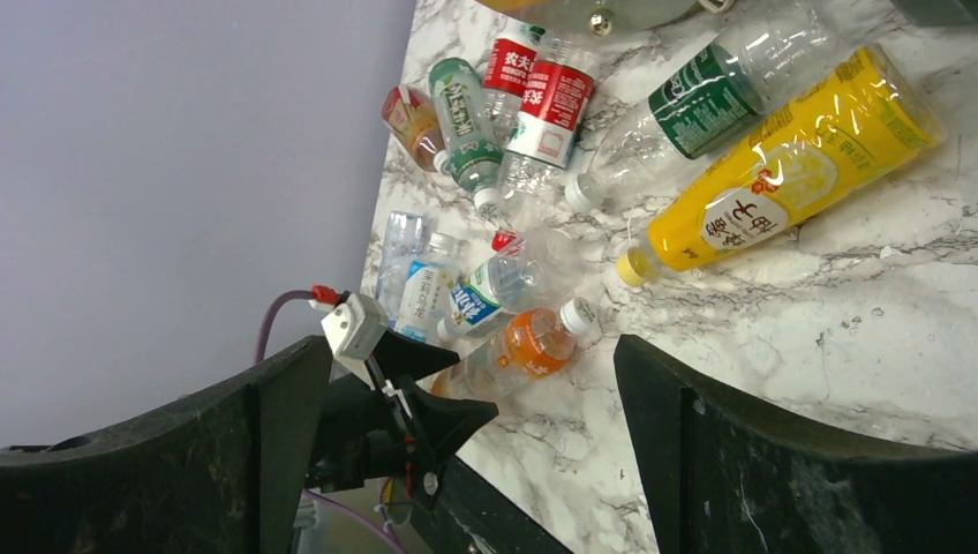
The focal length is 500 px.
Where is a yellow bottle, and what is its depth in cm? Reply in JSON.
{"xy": [857, 127], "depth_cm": 26.6}
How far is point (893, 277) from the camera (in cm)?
30.0
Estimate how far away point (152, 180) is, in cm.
70.6
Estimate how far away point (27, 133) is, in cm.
62.1
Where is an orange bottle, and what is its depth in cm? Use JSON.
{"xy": [527, 352], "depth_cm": 44.9}
